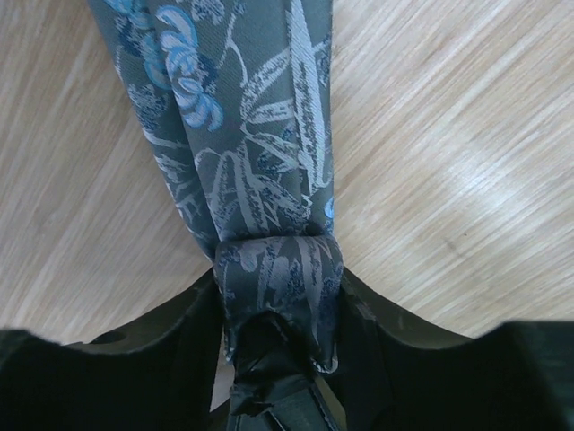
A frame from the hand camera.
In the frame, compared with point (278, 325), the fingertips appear higher.
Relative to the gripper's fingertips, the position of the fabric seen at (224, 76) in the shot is higher.
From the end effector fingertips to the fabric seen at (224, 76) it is 3 in.
